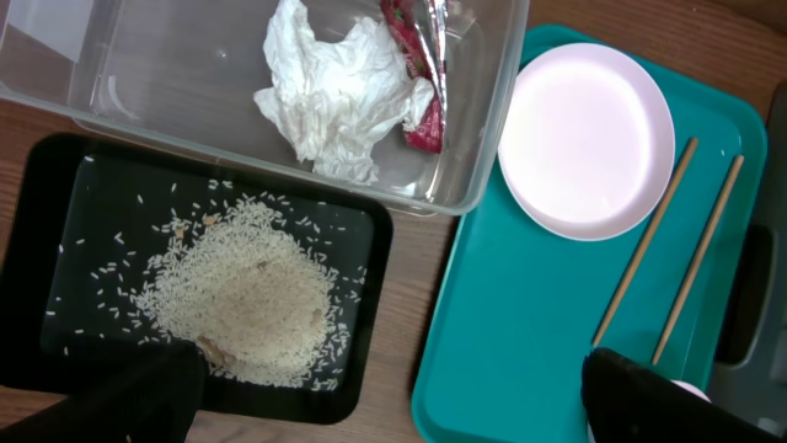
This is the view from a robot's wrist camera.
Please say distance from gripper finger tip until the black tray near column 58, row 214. 35 centimetres.
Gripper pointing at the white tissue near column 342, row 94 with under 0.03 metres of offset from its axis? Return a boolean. False
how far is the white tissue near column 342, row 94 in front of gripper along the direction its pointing 27 centimetres.
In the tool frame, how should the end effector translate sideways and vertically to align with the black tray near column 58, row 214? 27 centimetres left / 6 centimetres down.
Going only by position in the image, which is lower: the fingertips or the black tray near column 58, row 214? The fingertips.
